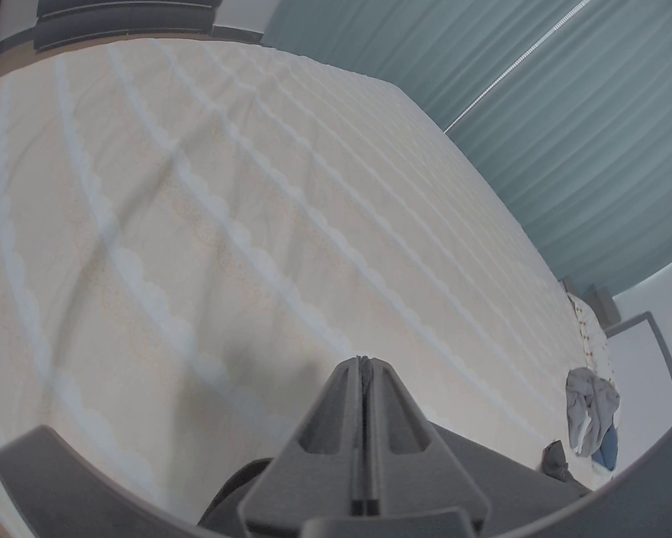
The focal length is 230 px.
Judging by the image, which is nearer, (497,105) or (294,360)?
(294,360)

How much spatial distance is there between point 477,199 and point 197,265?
0.734 m

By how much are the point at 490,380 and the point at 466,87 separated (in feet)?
4.966

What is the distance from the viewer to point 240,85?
25.9cm

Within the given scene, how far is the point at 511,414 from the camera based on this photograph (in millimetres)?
249

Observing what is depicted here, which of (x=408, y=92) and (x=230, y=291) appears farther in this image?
(x=408, y=92)

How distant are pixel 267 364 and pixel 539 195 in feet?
5.464

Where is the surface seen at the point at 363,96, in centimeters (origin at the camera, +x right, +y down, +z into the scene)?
(6.5, -45.5, 51.1)

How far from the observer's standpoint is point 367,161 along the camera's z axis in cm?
33.4

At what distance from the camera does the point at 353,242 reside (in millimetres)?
240

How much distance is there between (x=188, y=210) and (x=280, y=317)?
0.352ft

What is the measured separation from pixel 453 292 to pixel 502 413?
0.188 metres

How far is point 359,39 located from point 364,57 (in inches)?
6.00

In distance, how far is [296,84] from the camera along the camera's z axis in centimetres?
35.0

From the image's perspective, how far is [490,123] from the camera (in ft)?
3.321

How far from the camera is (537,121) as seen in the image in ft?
2.807

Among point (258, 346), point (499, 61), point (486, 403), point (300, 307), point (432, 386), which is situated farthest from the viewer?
point (499, 61)

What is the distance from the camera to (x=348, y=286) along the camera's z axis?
0.212 meters

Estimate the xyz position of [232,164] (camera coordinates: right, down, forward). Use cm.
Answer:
(-10.1, -9.6, 19.9)

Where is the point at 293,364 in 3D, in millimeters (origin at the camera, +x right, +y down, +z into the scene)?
(-30, 67, 158)

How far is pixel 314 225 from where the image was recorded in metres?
0.221

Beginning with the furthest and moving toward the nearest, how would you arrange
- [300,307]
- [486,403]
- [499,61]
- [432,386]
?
[499,61], [486,403], [432,386], [300,307]

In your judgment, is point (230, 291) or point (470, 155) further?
point (470, 155)
